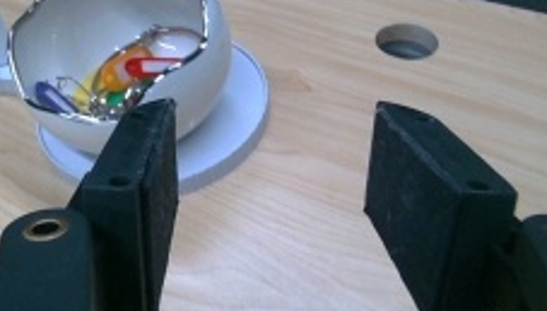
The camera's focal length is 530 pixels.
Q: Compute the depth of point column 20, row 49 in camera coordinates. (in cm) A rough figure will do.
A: 31
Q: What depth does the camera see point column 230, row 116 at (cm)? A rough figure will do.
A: 36
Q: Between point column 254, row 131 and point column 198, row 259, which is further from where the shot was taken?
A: point column 254, row 131
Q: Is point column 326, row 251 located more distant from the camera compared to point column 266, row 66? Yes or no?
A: no
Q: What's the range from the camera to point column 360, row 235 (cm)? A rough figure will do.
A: 31
